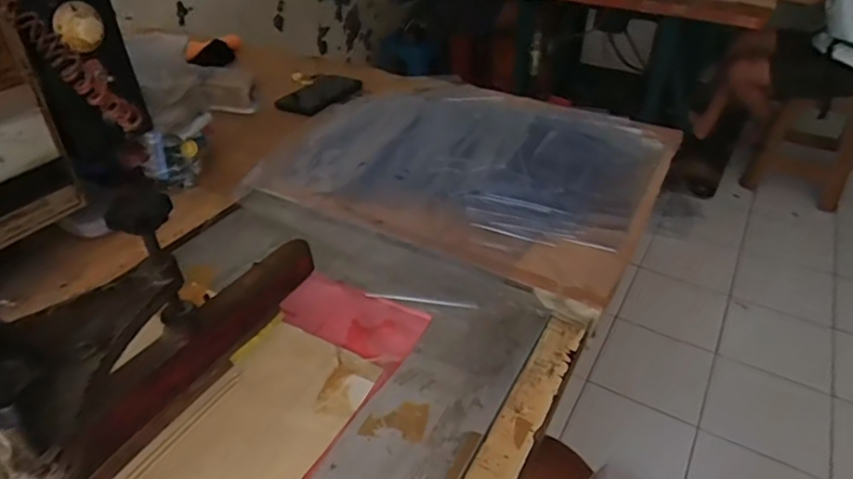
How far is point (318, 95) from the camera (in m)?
0.94
